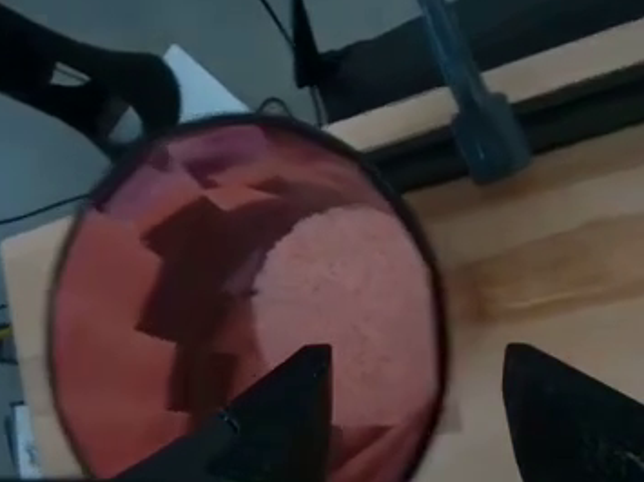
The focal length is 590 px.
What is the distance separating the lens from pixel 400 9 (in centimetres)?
105.5

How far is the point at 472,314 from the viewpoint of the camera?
24.0 centimetres

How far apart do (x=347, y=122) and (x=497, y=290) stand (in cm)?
9.6

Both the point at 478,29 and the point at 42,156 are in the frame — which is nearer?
the point at 478,29

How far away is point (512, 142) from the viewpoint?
0.21 metres

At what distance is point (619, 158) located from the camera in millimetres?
222

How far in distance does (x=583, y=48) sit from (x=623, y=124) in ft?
0.11

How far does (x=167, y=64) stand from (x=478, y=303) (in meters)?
1.11

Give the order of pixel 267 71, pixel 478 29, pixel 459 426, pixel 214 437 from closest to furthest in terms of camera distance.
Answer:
pixel 214 437 < pixel 459 426 < pixel 478 29 < pixel 267 71

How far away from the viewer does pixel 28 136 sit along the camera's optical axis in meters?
1.38

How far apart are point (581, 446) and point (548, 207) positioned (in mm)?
173

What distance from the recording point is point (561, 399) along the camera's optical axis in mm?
78

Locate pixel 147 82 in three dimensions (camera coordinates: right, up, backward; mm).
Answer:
(-329, 302, -1174)

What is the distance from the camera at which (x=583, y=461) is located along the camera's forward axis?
7.2 cm

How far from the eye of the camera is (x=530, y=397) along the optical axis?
89 millimetres

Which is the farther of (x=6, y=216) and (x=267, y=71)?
(x=6, y=216)

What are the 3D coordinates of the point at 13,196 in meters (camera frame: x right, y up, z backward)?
(-0.686, 0.097, -1.384)
